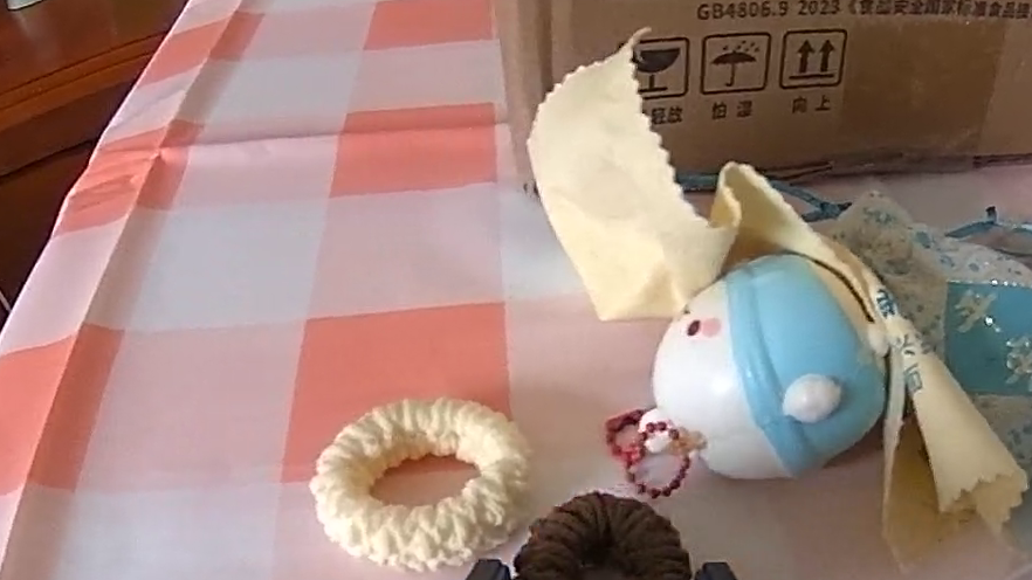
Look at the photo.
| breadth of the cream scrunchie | 0.047 m |
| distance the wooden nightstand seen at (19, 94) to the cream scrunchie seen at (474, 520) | 0.518 m |
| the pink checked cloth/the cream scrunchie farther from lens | The pink checked cloth |
